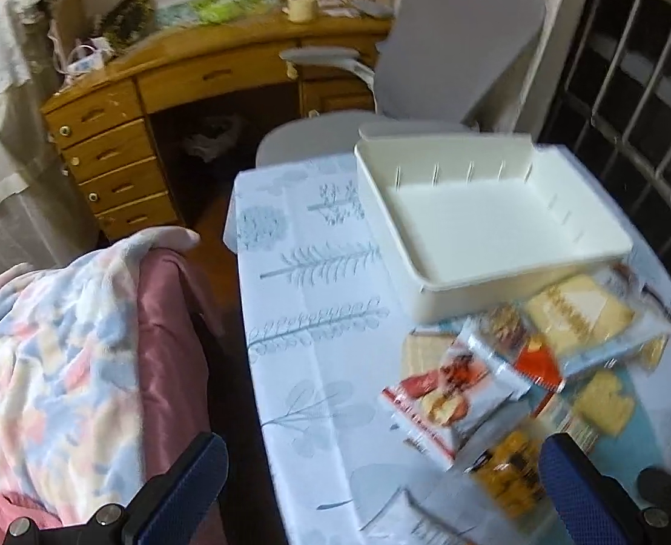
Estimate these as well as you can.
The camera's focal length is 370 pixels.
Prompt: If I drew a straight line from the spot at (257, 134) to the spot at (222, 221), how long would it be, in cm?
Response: 44.8 cm.

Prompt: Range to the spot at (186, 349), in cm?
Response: 64.3 cm.

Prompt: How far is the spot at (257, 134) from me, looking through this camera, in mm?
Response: 1596 mm.

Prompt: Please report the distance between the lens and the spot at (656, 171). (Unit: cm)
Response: 54.3 cm.

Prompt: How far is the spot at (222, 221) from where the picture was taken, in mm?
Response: 1456 mm.

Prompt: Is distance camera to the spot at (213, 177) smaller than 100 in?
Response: Yep.

